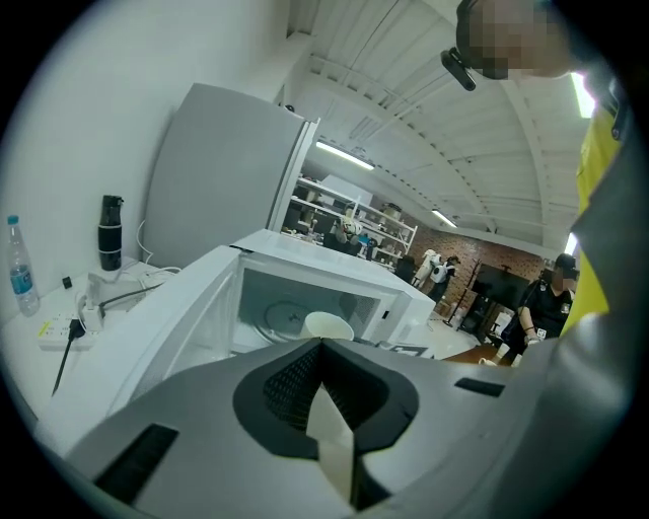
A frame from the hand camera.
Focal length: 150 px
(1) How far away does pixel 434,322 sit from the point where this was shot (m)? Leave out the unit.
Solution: 3.17
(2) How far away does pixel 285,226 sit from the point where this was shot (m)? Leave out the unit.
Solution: 2.87
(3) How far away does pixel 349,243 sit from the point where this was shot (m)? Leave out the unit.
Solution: 1.88
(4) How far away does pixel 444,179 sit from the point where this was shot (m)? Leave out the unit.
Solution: 2.51
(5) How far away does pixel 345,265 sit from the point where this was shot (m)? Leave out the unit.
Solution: 0.36
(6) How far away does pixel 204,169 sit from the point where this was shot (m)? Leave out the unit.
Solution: 0.42
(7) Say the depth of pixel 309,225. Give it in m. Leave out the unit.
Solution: 3.06
